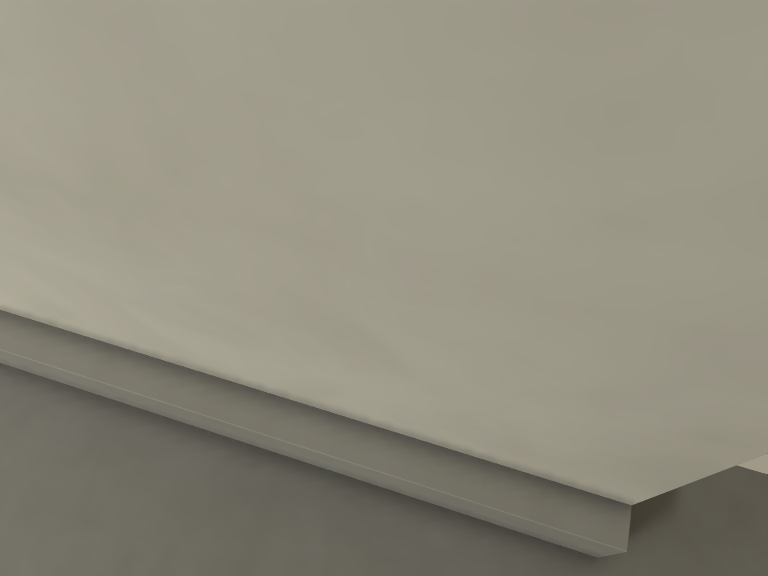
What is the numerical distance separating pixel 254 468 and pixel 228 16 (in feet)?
2.571

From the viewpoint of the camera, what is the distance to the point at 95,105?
35.4 centimetres

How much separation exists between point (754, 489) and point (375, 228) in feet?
2.805

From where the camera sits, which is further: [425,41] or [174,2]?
[174,2]

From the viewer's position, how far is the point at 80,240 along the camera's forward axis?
55.6 cm

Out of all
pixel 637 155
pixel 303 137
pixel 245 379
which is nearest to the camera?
pixel 637 155

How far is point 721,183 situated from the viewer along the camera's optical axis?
0.258 metres

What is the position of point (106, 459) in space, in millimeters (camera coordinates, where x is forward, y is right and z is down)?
(923, -448, 277)

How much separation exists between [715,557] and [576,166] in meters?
0.833

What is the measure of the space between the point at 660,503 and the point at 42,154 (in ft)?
3.045

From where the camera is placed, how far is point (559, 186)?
0.291 meters

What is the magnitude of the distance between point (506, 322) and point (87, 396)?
2.693ft

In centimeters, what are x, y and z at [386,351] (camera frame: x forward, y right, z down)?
(56.1, 0.2, 6.2)

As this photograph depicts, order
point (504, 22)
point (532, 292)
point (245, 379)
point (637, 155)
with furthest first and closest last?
1. point (245, 379)
2. point (532, 292)
3. point (637, 155)
4. point (504, 22)

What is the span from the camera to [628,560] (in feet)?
2.777

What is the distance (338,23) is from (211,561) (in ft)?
2.730

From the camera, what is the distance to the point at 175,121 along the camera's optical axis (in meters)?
0.343

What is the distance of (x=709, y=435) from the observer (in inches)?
19.60

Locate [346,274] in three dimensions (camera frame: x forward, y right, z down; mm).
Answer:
(446, -29, -11)

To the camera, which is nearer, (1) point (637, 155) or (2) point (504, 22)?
(2) point (504, 22)

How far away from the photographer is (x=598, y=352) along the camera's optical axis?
1.411ft

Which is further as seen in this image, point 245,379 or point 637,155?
point 245,379

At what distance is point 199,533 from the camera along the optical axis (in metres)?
0.869
